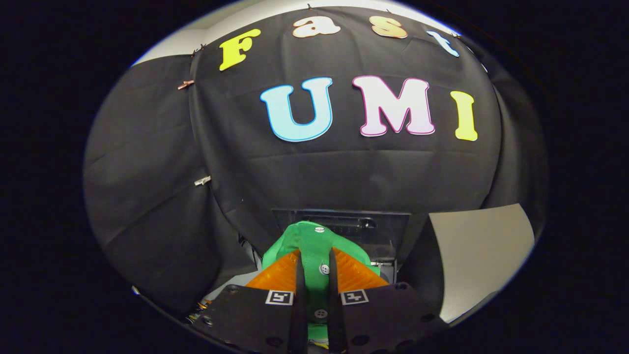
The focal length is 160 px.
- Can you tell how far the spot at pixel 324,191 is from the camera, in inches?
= 30.5
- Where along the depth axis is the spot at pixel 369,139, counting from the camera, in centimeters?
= 63.4
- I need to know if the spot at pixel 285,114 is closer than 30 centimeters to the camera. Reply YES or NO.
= NO
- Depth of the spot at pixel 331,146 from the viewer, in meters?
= 0.672
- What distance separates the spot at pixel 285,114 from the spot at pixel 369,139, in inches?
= 15.1
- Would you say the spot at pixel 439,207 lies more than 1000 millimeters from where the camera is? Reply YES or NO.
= NO
